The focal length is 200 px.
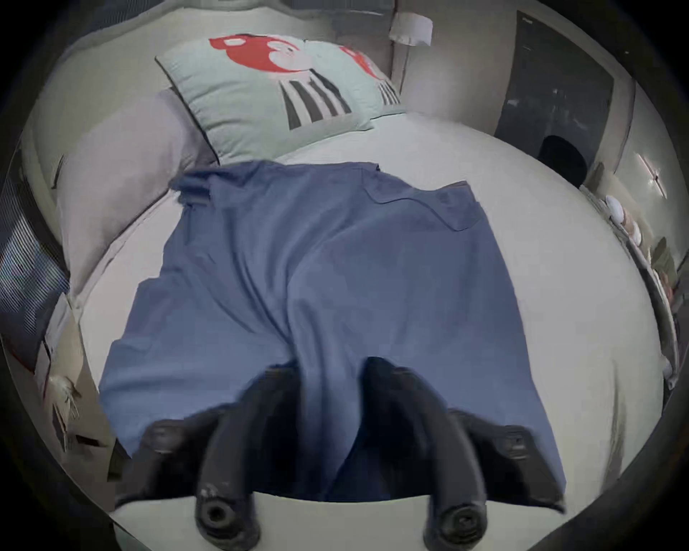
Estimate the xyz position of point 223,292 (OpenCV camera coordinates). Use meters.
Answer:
(-0.094, 0.014, 0.139)

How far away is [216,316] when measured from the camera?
0.418ft

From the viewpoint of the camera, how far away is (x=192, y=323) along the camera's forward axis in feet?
0.399

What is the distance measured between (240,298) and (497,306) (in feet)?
0.685

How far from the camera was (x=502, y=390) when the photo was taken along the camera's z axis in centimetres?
10.3

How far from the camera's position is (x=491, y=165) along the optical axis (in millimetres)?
363

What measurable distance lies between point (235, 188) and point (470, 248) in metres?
0.278

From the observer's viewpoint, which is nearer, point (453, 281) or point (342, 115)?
point (453, 281)

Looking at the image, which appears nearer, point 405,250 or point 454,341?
point 454,341

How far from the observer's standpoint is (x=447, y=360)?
4.77 inches

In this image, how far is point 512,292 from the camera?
0.151 m

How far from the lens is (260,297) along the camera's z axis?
138 mm

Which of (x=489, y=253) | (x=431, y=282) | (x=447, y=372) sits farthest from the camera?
(x=489, y=253)

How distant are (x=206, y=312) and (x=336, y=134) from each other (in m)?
0.396

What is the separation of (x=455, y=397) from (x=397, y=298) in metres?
0.083

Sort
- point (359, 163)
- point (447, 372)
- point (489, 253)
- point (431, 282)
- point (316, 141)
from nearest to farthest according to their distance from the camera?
1. point (447, 372)
2. point (431, 282)
3. point (489, 253)
4. point (359, 163)
5. point (316, 141)

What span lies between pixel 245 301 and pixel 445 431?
0.141 meters

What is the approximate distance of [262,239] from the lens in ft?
0.556

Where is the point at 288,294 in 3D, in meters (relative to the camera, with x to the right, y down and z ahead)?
(-0.039, 0.013, 0.137)

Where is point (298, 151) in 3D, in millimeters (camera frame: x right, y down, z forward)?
(-79, -210, 302)

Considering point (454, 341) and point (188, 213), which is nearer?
point (454, 341)

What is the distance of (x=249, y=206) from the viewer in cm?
19.9

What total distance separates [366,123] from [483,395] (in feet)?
1.807
